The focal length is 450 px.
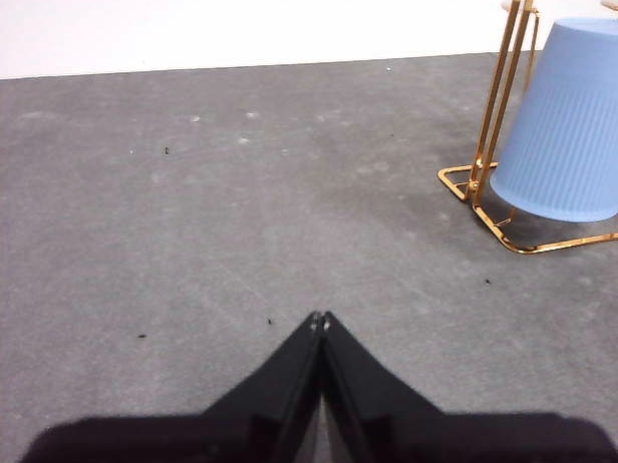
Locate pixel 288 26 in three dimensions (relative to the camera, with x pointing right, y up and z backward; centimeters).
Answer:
(-3.0, 30.4, -68.1)

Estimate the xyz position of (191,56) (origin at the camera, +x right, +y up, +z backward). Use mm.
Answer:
(-173, 258, -680)

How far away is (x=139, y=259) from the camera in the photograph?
321mm

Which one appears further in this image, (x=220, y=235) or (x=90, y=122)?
(x=90, y=122)

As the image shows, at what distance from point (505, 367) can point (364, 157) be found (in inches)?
10.08

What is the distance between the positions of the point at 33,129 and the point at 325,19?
0.424m

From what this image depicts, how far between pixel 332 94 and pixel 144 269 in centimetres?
37.7

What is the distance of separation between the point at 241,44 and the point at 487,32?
15.67 inches

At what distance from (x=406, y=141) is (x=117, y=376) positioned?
356 millimetres

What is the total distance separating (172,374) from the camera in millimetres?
244

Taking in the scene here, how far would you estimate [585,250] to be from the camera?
32.8 cm

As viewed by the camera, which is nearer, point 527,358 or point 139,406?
point 139,406

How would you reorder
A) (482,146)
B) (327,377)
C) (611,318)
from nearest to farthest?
(327,377) < (611,318) < (482,146)

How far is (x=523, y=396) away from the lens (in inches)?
9.10

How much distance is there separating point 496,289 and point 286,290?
5.39 inches

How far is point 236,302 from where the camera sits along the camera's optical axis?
287mm

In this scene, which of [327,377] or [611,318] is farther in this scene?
[611,318]

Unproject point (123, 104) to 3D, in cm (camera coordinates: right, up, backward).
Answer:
(-22.4, 15.4, -56.2)

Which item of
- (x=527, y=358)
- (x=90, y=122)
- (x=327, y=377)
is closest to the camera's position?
(x=327, y=377)

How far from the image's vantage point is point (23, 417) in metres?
0.224

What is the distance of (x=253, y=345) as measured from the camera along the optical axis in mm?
259

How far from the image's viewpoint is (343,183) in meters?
0.408

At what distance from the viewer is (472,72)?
667mm
